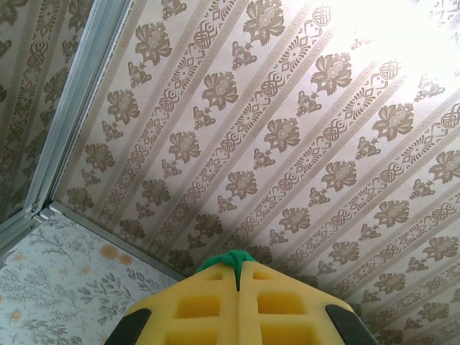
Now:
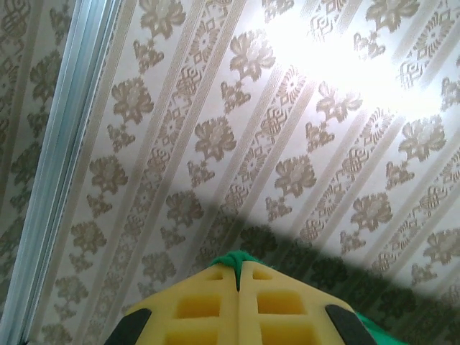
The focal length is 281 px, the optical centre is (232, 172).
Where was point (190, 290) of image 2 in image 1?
on the gripper
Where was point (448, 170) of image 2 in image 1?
out of view
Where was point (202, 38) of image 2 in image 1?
out of view
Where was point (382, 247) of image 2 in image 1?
[393, 158]
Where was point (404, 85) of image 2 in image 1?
out of view
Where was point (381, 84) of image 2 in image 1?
out of view
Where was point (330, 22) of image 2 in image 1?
out of view
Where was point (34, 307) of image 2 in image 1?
[62, 168]
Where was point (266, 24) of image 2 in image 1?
out of view
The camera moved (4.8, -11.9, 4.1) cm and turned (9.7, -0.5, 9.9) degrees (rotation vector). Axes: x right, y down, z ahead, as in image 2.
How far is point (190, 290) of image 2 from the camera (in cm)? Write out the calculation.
Same point in image 1: it moves with the camera, so can't triangulate
Depth by eye ≈ 7.2 cm
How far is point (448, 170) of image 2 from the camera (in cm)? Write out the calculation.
Same point in image 1: out of view, so can't triangulate
Depth by eye ≈ 42.7 cm
